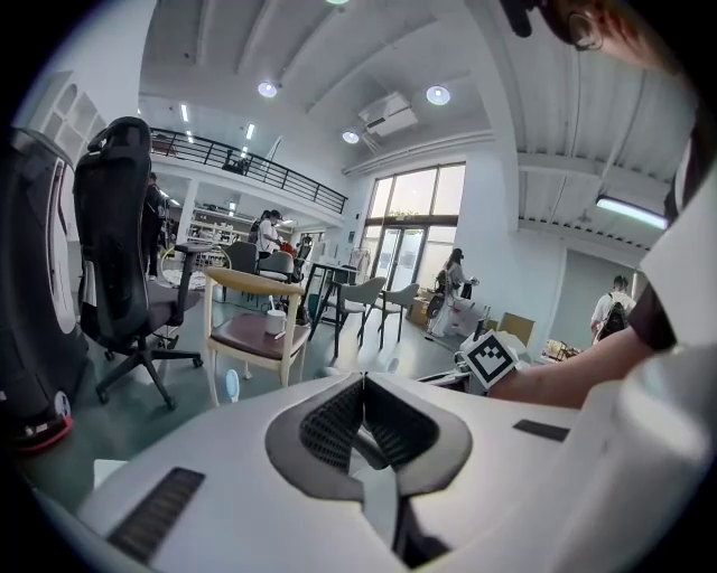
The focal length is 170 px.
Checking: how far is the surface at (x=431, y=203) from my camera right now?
425.3cm.
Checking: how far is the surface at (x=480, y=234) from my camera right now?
311.5cm.
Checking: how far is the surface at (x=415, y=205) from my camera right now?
466.7cm.
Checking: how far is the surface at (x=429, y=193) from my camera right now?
433.6cm.
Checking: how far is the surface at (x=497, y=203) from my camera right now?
279.6cm.
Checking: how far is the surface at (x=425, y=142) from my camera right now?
355.7cm.
